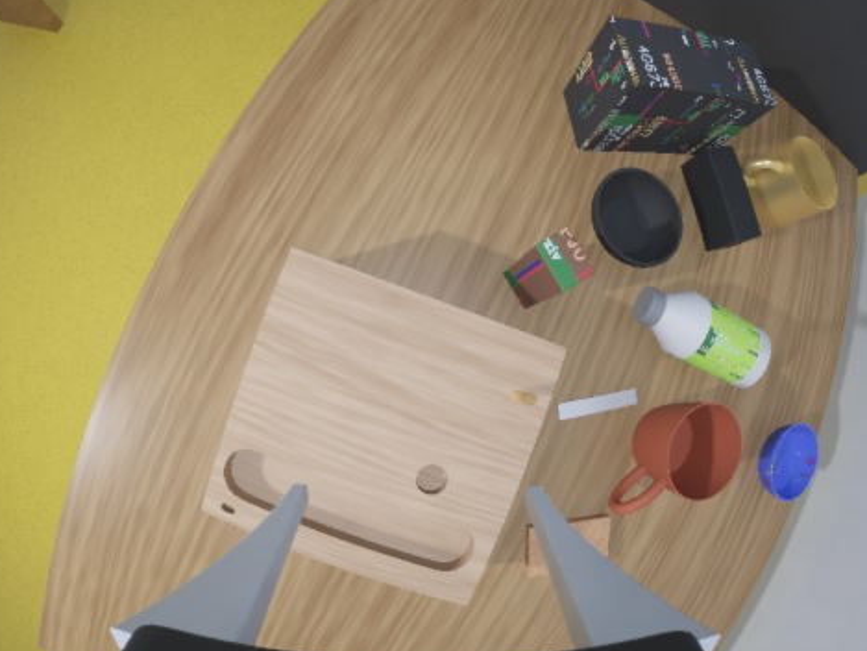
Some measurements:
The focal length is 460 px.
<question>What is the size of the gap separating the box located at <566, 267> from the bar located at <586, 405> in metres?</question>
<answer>0.079</answer>
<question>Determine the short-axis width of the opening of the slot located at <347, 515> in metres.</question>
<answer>0.036</answer>
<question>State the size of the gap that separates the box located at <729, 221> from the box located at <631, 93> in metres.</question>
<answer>0.009</answer>
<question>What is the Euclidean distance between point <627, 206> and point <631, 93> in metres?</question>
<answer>0.113</answer>
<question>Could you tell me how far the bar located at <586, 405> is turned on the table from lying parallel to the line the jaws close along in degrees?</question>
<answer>8</answer>
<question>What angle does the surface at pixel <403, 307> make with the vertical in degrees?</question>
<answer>90</answer>
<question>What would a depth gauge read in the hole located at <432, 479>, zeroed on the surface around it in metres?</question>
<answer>0.011</answer>
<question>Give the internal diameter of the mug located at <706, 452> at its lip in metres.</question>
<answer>0.073</answer>
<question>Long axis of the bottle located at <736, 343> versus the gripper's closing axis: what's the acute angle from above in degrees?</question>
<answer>22</answer>
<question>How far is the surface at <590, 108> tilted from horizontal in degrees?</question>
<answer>90</answer>
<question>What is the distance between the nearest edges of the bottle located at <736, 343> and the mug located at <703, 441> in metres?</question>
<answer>0.031</answer>
